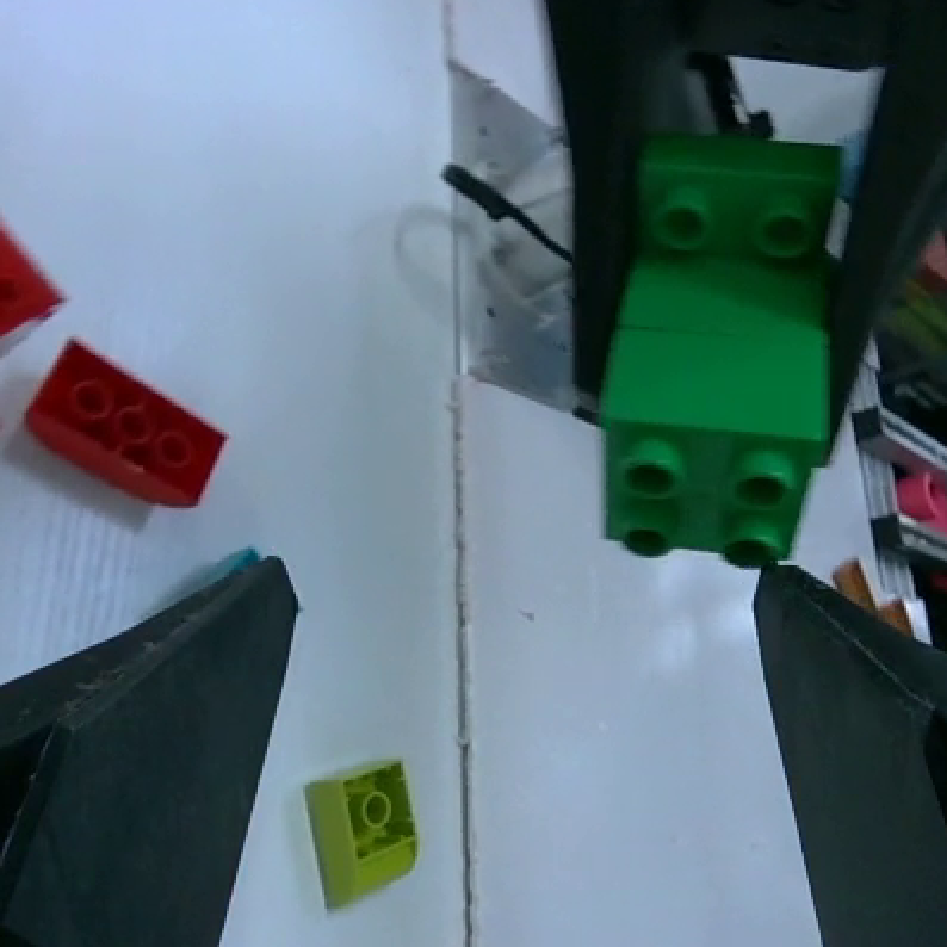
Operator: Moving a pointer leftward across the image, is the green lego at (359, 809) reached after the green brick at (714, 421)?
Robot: Yes
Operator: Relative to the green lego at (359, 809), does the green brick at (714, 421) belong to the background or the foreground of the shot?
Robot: The foreground
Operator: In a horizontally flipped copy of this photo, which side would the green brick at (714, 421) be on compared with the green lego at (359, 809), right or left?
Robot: Left
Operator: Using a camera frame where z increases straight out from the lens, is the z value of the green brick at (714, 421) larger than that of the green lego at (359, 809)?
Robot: No
